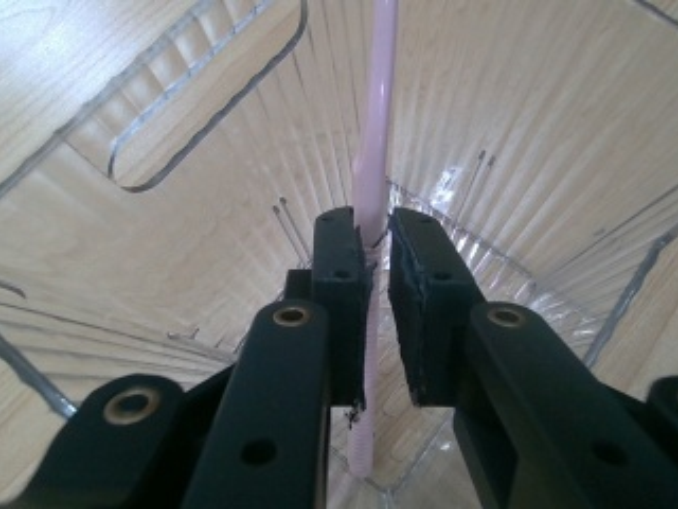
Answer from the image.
<question>Could you estimate how far point (x=541, y=276) is from the camera?</question>
<answer>17 cm</answer>
<question>Which lies at the greater depth: point (x=469, y=321) or point (x=318, y=124)?</question>
<answer>point (x=318, y=124)</answer>
<question>Checking: how far is point (x=365, y=213) from my camera right now?</question>
<answer>10 cm</answer>
<question>Point (x=39, y=73) or point (x=327, y=225), which one's closer?</question>
<answer>point (x=327, y=225)</answer>
<question>Tell me how far into the scene point (x=3, y=363) sits, measured from the camera.</question>
<answer>18 cm</answer>
